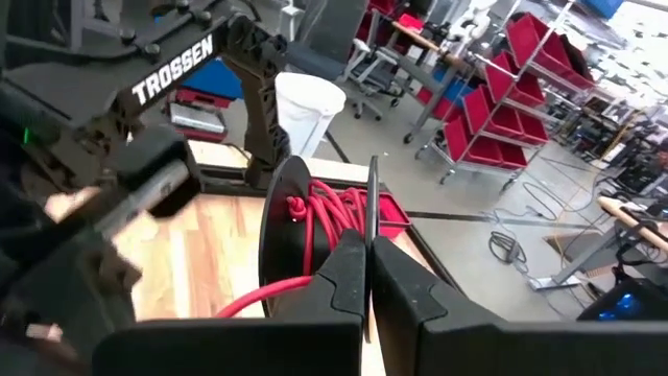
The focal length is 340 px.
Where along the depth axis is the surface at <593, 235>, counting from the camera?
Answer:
~3.360 m
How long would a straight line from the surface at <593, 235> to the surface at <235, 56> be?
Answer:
~4.071 m
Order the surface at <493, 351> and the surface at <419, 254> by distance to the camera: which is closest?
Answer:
the surface at <493, 351>
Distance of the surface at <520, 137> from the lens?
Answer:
~3.411 m
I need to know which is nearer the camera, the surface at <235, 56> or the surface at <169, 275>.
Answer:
the surface at <235, 56>
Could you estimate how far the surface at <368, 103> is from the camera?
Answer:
~4.010 m
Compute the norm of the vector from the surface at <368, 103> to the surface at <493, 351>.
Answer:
~4.122 m
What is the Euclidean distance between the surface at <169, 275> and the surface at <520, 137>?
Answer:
~3.668 m
